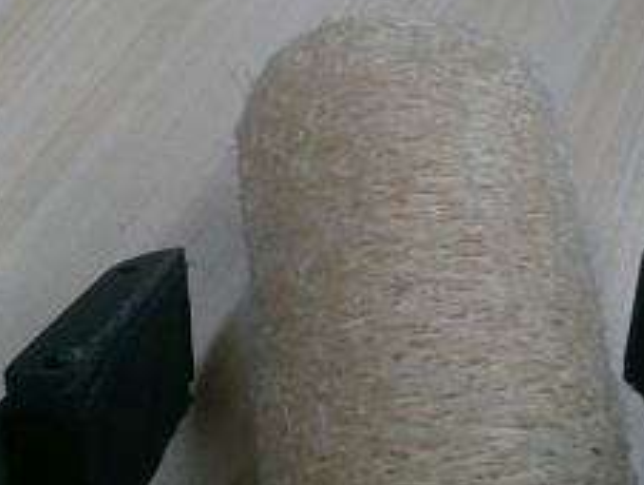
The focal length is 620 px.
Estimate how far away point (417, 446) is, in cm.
6.1
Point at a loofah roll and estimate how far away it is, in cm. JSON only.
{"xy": [445, 475], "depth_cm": 6.0}
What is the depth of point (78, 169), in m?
0.12
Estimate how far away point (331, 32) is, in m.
0.08
